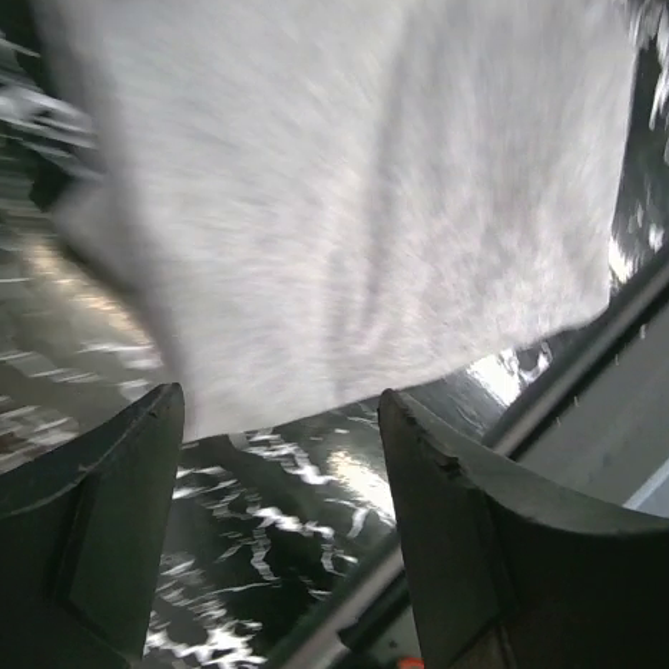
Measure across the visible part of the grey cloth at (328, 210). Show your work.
Real span ≈ 24.1 cm
Endpoints: (60, 210), (612, 210)
Span in the image = 612 - 60 = 552 px
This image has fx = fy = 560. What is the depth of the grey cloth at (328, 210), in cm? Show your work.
Distance = focal length * real span / span in the image = 560 * 24.1 / 552 = 24.4 cm
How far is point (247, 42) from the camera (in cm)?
21.3
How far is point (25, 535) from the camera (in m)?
0.063
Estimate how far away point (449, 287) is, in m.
0.259
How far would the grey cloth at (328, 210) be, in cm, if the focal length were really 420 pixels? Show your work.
Distance = focal length * real span / span in the image = 420 * 24.1 / 552 = 18.3 cm
